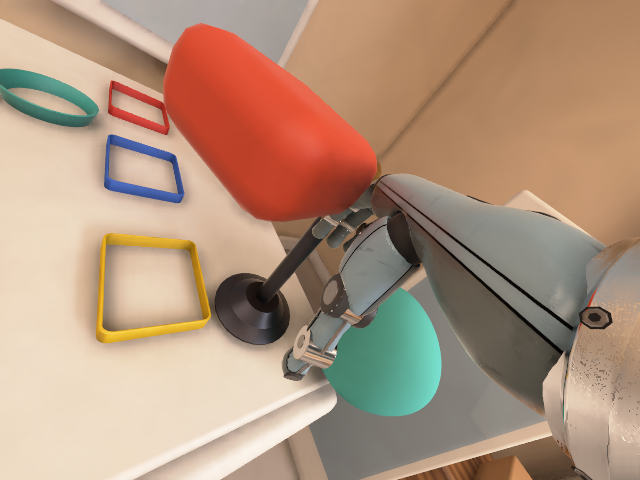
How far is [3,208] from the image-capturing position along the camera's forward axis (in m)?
0.28

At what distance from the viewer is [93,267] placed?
0.949 feet

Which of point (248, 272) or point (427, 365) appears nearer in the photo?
point (427, 365)

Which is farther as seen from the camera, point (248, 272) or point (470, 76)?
point (470, 76)

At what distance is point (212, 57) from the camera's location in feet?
0.29

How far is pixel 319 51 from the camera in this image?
101.6 centimetres

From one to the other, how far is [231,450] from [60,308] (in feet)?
0.77

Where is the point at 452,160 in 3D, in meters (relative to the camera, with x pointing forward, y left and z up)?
(1.348, -0.743, 0.446)

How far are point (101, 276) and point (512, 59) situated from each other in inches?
70.67

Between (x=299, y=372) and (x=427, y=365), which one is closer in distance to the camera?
(x=299, y=372)

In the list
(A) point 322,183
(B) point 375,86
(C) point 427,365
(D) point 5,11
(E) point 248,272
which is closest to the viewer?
(A) point 322,183

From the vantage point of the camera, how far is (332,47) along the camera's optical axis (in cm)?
102.7

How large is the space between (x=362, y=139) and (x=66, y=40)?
1095mm

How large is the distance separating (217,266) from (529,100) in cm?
154.9

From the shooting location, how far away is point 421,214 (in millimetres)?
92

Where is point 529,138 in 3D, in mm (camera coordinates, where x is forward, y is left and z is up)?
(1125, -981, 475)

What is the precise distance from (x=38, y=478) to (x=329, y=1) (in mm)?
1318

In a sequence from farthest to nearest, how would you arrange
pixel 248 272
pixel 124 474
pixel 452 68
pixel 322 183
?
pixel 452 68 → pixel 248 272 → pixel 124 474 → pixel 322 183

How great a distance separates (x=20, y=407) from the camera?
190mm

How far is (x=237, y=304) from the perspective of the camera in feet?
1.13

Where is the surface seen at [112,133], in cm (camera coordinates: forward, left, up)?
(47.0, 40.6, 20.8)

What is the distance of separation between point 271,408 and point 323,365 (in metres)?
0.23

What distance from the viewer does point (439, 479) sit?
2.213 ft
